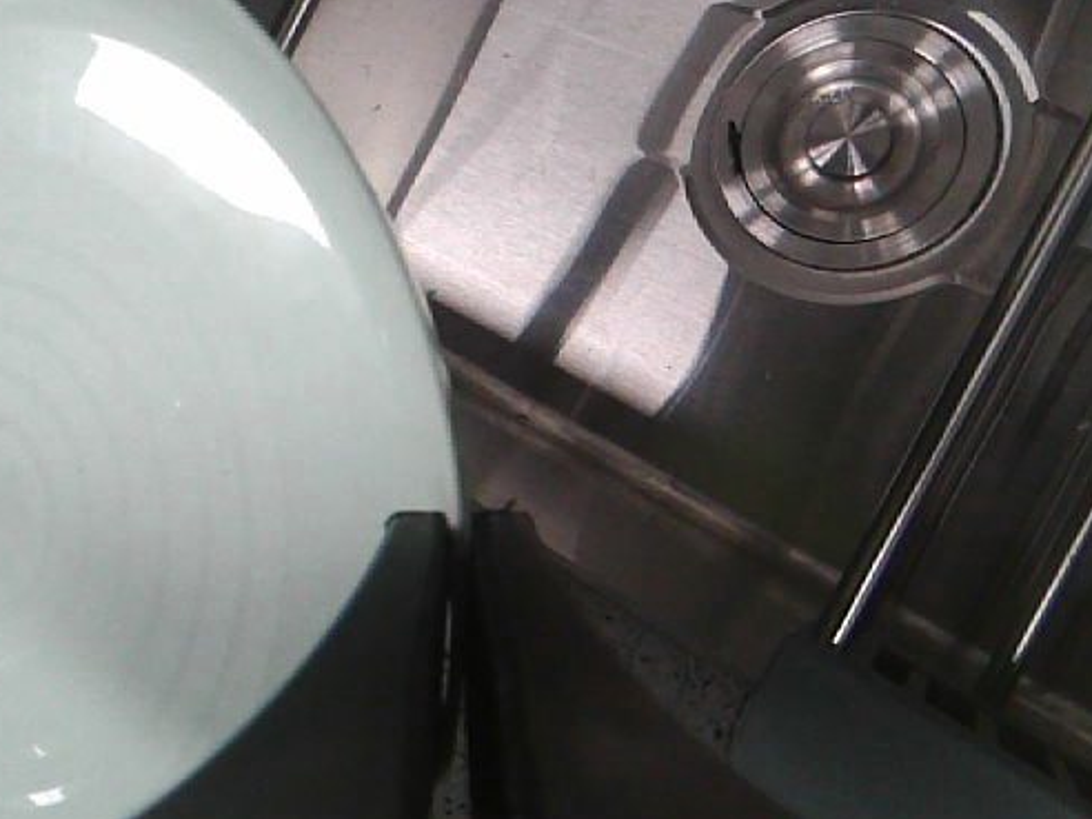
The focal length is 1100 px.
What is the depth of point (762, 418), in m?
0.45
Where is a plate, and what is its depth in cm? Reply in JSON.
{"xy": [100, 413], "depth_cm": 17.0}
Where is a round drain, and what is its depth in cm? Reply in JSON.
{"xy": [855, 129], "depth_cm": 45.7}
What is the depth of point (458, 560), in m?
0.11
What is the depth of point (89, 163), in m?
0.17
